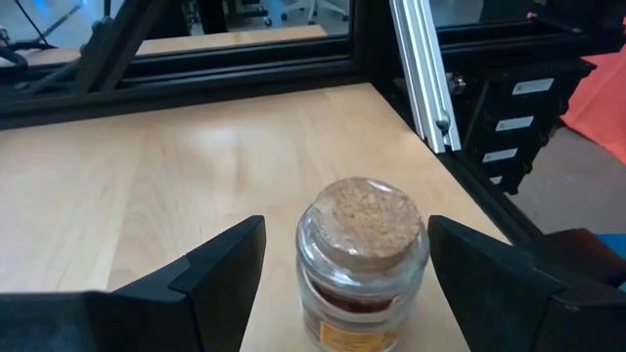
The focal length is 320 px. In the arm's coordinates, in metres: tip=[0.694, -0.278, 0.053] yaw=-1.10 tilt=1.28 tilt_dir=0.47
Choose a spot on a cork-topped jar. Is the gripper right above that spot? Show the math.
Cork-topped jar: pixel (362, 256)
Where the gripper would land: (344, 234)
Error right in the picture ≈ 0.002 m
Error up in the picture ≈ -0.025 m
Picture right, in the arm's axes = (cos(yaw), sin(yaw)) = (cos(-1.10), sin(-1.10)) = (0.454, -0.891)
Picture up, in the arm's axes = (-sin(yaw), cos(yaw)) = (0.891, 0.454)
Move = error right × picture right + error up × picture up = 0.002 × (0.454, -0.891) + (-0.025) × (0.891, 0.454) = (-0.021, -0.013) m
Goal = tip + move = (0.694, -0.278) + (-0.021, -0.013) = (0.673, -0.291) m
Length of the move = √((-0.021)² + (-0.013)²) = 0.025 m
Lined up (within 0.02 m)? 0.025 ≥ 0.02, so no
